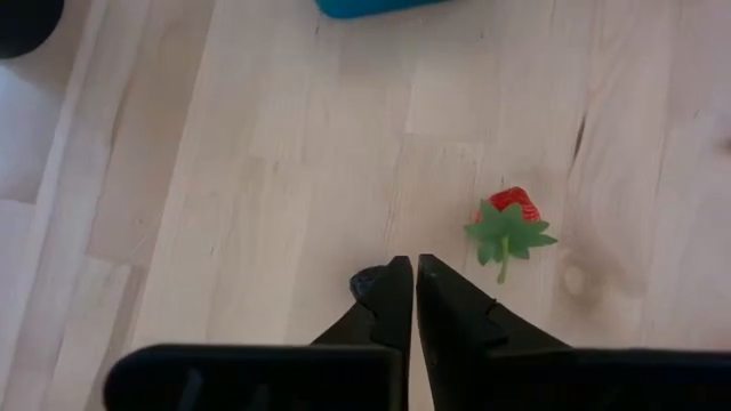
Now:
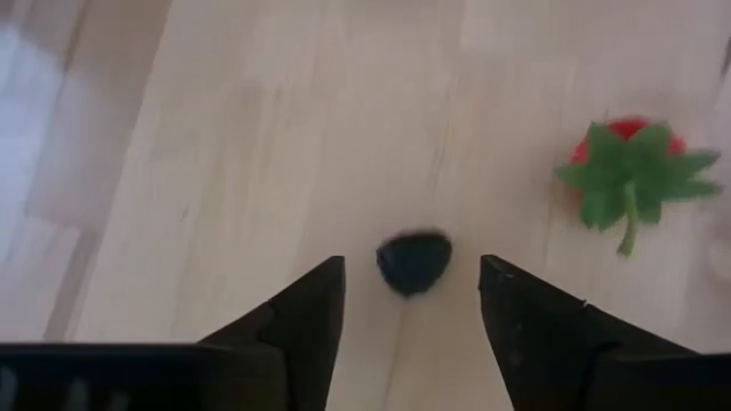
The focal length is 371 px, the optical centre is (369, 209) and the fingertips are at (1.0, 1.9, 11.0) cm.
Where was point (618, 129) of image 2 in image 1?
[496, 205]
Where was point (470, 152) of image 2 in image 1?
[412, 209]
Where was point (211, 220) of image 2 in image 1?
[232, 257]
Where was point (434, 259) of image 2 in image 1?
[388, 284]
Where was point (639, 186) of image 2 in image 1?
[511, 239]
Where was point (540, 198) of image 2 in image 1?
[459, 241]
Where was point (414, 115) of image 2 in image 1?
[373, 183]
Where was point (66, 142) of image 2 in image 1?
[116, 199]
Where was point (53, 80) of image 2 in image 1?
[102, 153]
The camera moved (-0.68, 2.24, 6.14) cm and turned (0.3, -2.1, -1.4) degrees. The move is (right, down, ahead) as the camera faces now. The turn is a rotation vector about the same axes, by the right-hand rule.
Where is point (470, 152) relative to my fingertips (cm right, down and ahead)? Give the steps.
In image 1: (412, 209)
Lens distortion: small
Corrected for the turn = (412, 209) rotated by (-0.3, 2.1, 1.4) degrees = (426, 212)
Parallax in y = 212 - 152 = 60 px
Pixels from centre = 212 - 209 = 3 px
Depth = (focal length · move down - pixels from centre · move ahead) / parallax = (371 · 2.24 - 3 · 6.14) / 60 = (831.04 - 18.42) / 60 = 812.62 / 60 = 13.5 cm
Right of the camera = (x - centre x) · depth / focal length = (470 - 369) · 13.5 / 371 = 3.7 cm
Down from the camera = (y - centre y) · depth / focal length = (152 - 209) · 13.5 / 371 = -2.1 cm
From the fingertips = (right, down, depth) - fingertips = (3.7, -2.1, 13.5) - (1.0, 1.9, 11.0) = (2.7, -4.0, 2.5) cm
Between the fingers? no
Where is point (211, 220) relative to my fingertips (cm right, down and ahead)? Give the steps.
In image 1: (232, 257)
Lens distortion: small
Corrected for the turn = (232, 257) rotated by (-0.3, 2.1, 1.4) degrees = (246, 255)
Parallax in x = 246 - 211 = 35 px
Pixels from centre = 246 - 369 = -123 px
Depth = (focal length · move right - pixels from centre · move ahead) / parallax = (371 · (-0.68) - (-123) · 6.14) / 35 = (-252.28 - (-755.22)) / 35 = 502.94 / 35 = 14.4 cm
Right of the camera = (x - centre x) · depth / focal length = (211 - 369) · 14.4 / 371 = -6.1 cm
Down from the camera = (y - centre y) · depth / focal length = (220 - 209) · 14.4 / 371 = 0.4 cm
From the fingertips = (right, down, depth) - fingertips = (-6.1, 0.4, 14.4) - (1.0, 1.9, 11.0) = (-7.1, -1.5, 3.4) cm
Between the fingers? no
